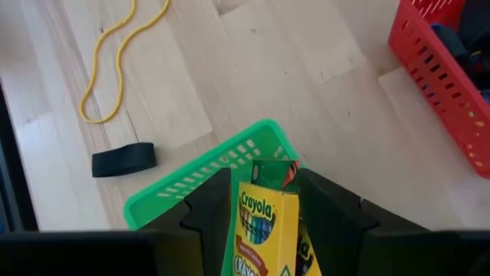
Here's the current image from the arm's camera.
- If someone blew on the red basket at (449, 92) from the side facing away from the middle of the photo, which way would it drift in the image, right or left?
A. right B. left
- B. left
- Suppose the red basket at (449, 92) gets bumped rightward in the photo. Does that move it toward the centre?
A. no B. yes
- A. no
